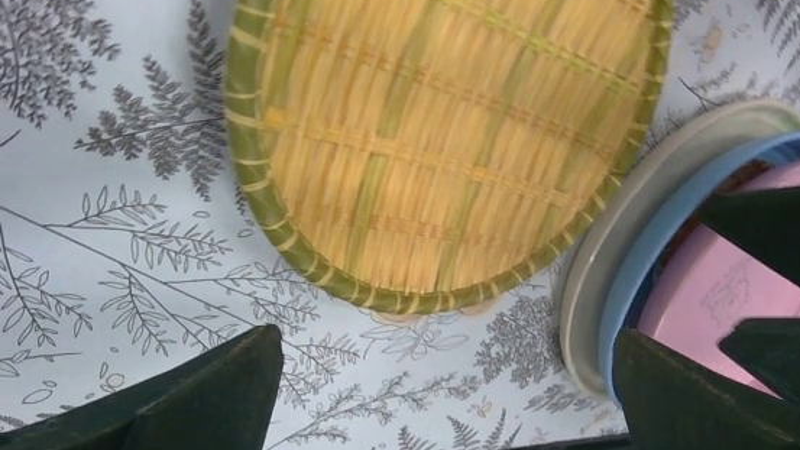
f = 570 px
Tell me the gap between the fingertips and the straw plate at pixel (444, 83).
10 centimeters.
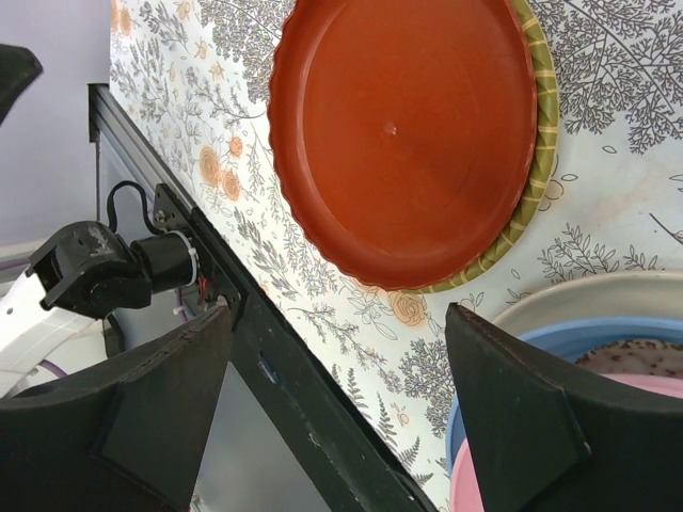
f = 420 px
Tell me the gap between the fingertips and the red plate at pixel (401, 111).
13 centimeters.
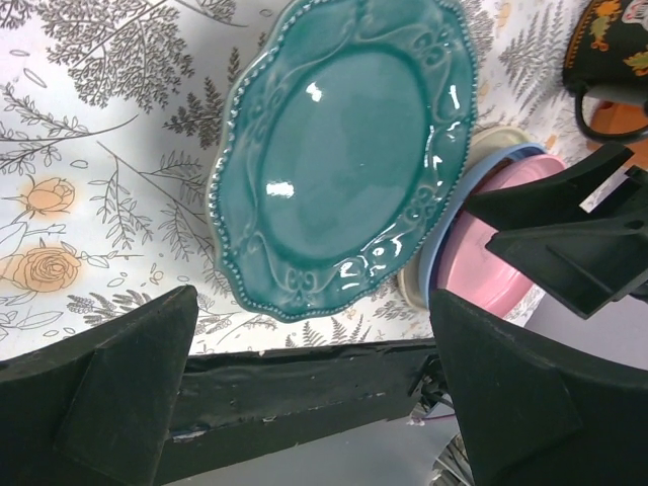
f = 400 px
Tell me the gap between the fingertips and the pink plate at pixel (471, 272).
31 centimeters.
